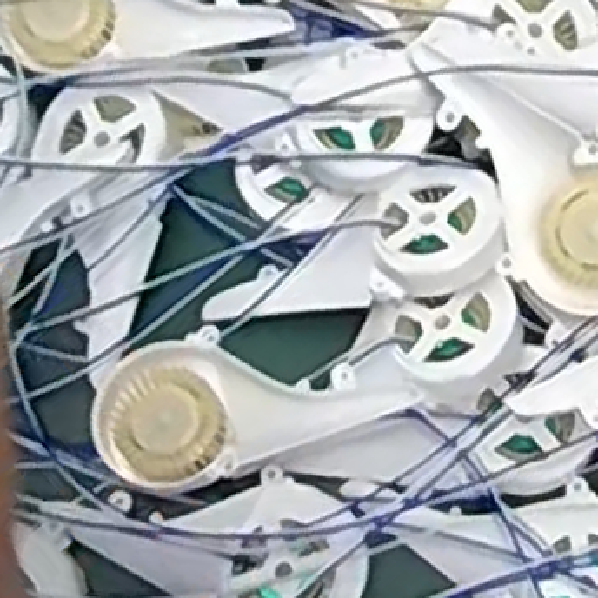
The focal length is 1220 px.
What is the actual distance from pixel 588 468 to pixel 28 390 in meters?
0.167

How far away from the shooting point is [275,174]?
378mm

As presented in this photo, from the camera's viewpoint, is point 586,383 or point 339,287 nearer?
point 586,383

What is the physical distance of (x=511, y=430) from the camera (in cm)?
34.5

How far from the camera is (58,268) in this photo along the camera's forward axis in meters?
0.361

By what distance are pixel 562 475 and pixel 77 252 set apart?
154 millimetres

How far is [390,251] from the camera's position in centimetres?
35.1

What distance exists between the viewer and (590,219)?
1.126 feet

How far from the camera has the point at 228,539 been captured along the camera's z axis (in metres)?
0.340

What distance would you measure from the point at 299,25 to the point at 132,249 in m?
0.085

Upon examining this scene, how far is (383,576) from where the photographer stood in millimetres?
345

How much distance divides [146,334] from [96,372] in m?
0.019

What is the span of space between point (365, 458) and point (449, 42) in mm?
124

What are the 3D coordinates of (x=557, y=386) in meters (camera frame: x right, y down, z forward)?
(0.070, 0.024, 0.328)

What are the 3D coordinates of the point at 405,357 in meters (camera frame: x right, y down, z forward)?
(0.031, 0.017, 0.348)

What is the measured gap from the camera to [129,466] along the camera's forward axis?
355 mm

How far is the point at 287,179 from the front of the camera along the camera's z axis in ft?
1.244

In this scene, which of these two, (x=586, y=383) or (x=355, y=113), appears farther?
(x=355, y=113)

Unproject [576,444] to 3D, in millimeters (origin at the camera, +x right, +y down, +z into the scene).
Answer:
(78, 41, 337)

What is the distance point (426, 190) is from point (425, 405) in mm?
65
